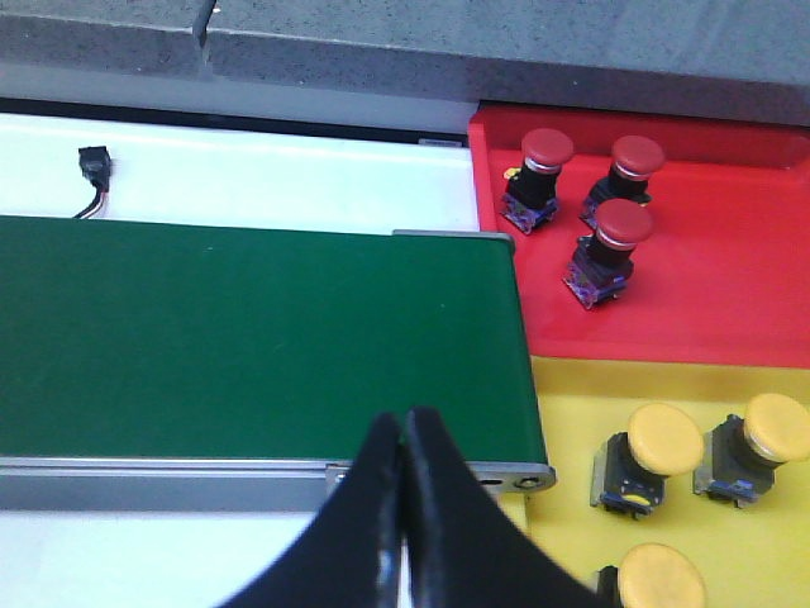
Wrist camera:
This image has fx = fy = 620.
1. Can you estimate how wide the yellow button near column 665, row 437 actually is? In centimeters, please. Reply in plain English.
3.6 cm, roughly.
2. Which one's nearer, the yellow button near column 665, row 437 or the red tray near column 718, row 291? Reply in plain English.
The yellow button, I think.
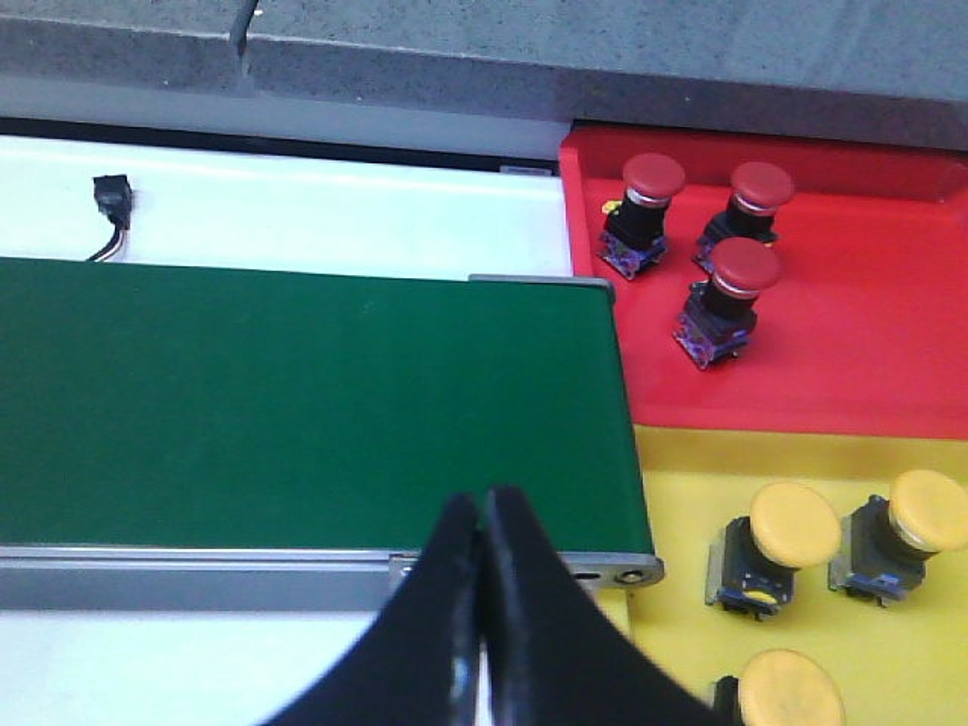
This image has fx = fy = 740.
3. Which one's nearer, the yellow button near column 794, row 522 or the red tray near column 858, row 348? Reply in plain English.
The yellow button, I think.
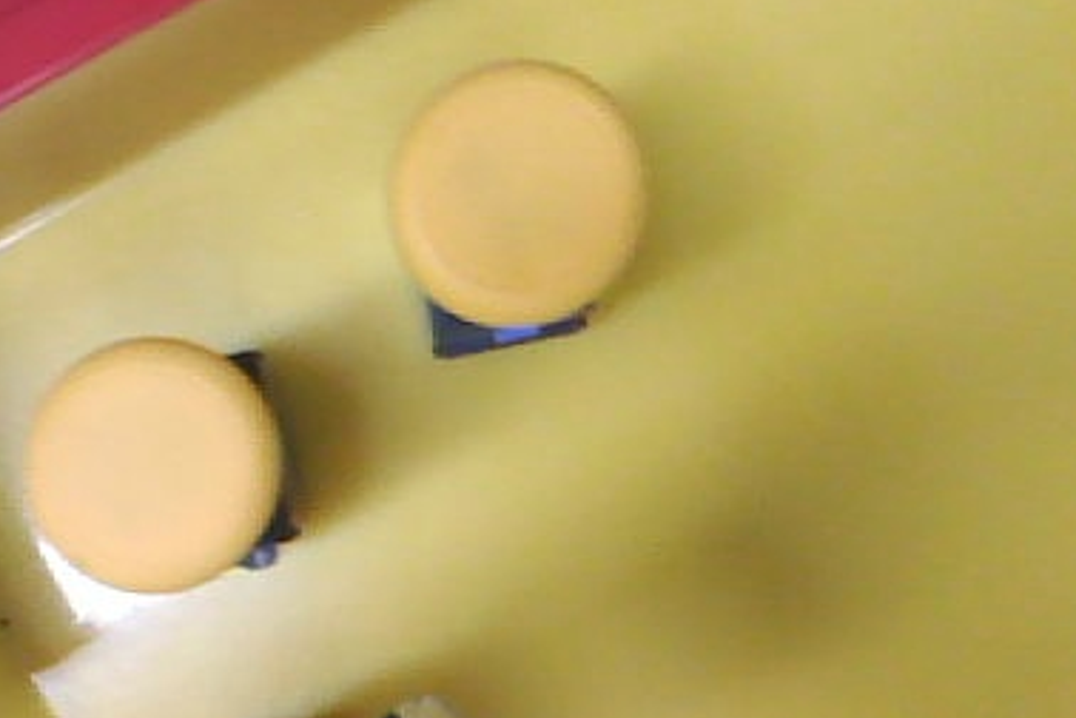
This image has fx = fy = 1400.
4. Which one's nearer, the yellow tray or the yellow button near column 516, row 175? Reply in plain English.
The yellow button, I think.
